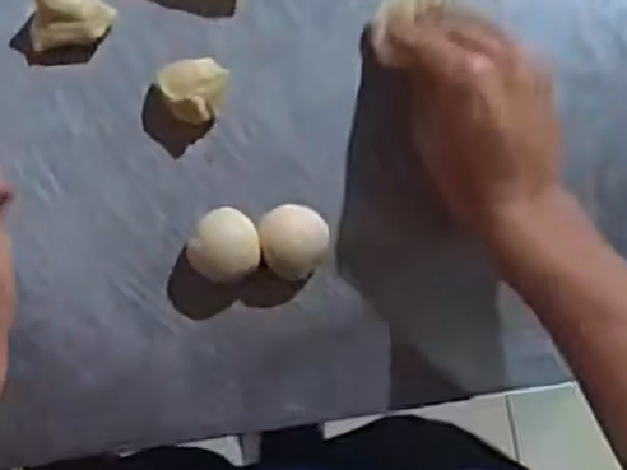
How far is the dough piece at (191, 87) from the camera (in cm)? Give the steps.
Opposite edges: (153, 86), (227, 86)
Physical span ≈ 4.4 cm
Span in the image = 227 - 153 = 74 px
Focal length ≈ 930 px
Depth = focal length * physical span / span in the image = 930 * 4.4 / 74 = 55.3 cm
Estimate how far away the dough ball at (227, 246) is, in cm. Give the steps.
Opposite edges: (222, 206), (222, 286)
Physical span ≈ 4.8 cm
Span in the image = 286 - 206 = 80 px
Depth = focal length * physical span / span in the image = 930 * 4.8 / 80 = 55.8 cm
